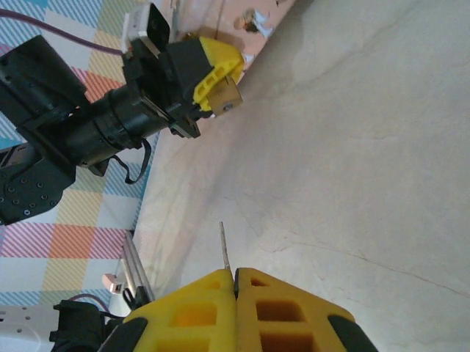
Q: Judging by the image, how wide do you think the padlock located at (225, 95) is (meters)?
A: I'd say 0.030 m.
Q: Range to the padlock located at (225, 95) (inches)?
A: 10.5 in.
